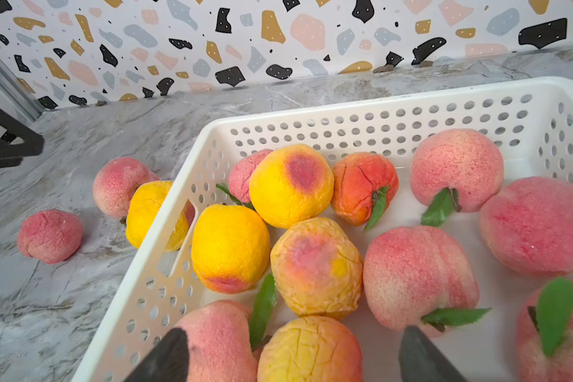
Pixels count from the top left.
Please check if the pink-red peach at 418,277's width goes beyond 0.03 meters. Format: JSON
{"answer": true}
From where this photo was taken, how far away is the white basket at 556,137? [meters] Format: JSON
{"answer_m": 0.259}
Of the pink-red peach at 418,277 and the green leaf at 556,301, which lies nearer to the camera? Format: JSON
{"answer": "green leaf"}
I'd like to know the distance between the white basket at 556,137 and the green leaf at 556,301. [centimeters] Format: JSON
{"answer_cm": 16.3}
